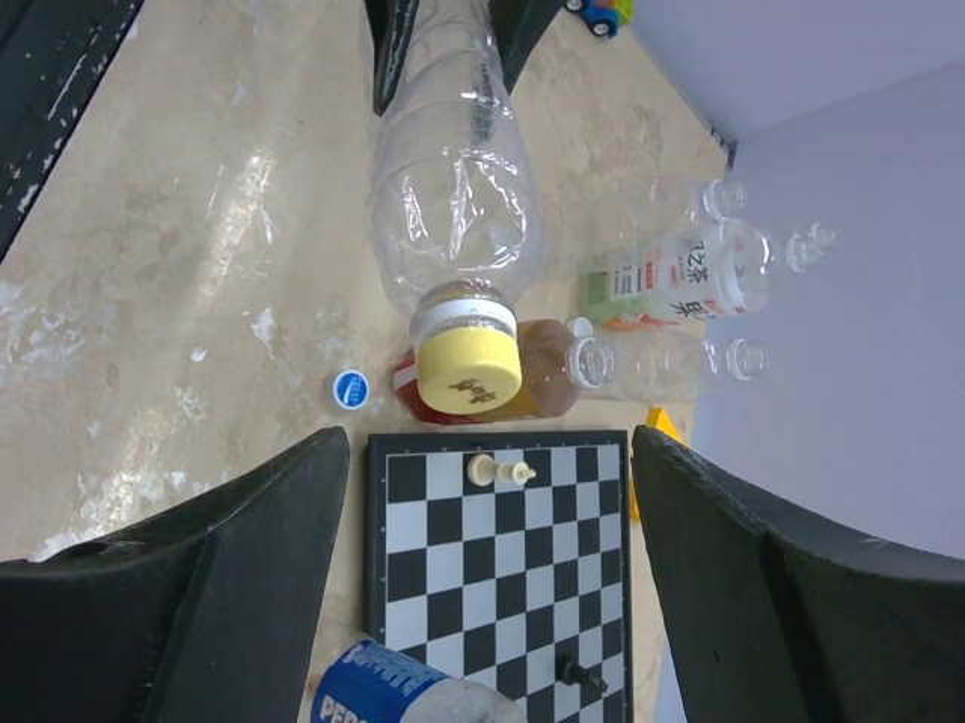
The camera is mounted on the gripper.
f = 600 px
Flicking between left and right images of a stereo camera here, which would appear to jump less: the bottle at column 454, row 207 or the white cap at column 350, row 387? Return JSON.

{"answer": "the white cap"}

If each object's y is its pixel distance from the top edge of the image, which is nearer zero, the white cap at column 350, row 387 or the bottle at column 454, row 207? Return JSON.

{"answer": "the bottle"}

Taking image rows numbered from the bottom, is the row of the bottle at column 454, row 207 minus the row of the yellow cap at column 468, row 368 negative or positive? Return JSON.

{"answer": "positive"}

